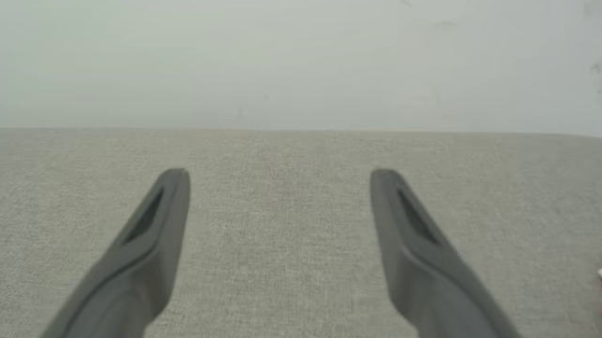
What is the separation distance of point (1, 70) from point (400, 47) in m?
0.577

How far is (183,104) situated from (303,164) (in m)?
0.308

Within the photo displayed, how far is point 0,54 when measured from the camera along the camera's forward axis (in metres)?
0.640

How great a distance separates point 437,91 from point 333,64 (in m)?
0.145

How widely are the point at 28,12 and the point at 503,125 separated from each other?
67.4 cm

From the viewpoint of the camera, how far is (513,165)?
420mm

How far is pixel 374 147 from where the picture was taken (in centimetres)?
45.5

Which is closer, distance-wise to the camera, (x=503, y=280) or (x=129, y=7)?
(x=503, y=280)

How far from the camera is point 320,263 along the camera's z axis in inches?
12.21

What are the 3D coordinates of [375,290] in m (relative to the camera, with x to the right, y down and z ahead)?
(0.046, 0.076, 0.291)

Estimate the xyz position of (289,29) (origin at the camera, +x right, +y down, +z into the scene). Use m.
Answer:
(-0.015, -0.183, 0.595)

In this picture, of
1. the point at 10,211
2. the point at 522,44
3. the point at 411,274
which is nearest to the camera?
the point at 411,274

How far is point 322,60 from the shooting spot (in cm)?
61.4

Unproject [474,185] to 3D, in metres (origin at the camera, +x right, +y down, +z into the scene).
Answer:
(0.144, 0.013, 0.391)

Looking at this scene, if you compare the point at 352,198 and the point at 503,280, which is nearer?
the point at 503,280

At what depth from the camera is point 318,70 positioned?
622mm

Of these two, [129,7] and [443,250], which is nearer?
[443,250]

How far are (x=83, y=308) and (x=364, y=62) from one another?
57.7 cm

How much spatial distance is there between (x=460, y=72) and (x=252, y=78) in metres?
0.277

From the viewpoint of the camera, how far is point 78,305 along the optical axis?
0.072 m

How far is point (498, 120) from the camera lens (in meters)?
0.643

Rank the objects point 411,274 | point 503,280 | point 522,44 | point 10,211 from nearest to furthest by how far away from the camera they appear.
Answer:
1. point 411,274
2. point 503,280
3. point 10,211
4. point 522,44

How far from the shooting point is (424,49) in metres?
0.598
